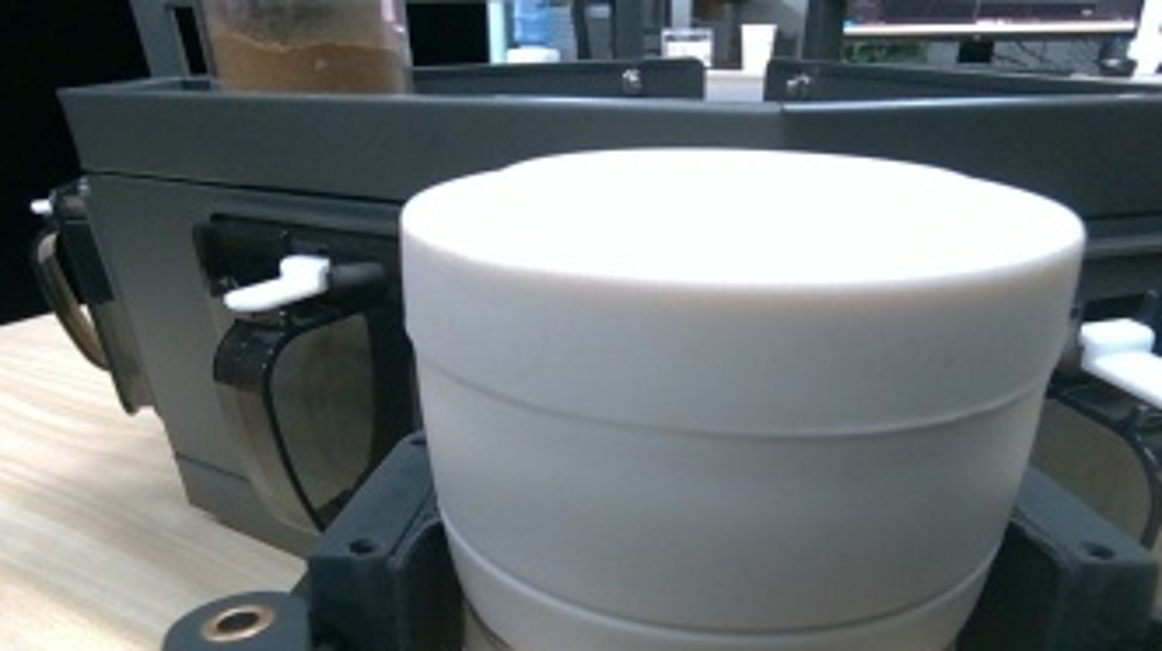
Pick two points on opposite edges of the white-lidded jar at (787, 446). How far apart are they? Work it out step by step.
Real size ≈ 5.1 cm
Opposite edges: (432, 446), (1027, 446)
Size in pixels = 1027 - 432 = 595 px
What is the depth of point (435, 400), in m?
0.065
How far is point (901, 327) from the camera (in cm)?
5.2
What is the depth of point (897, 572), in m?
0.062
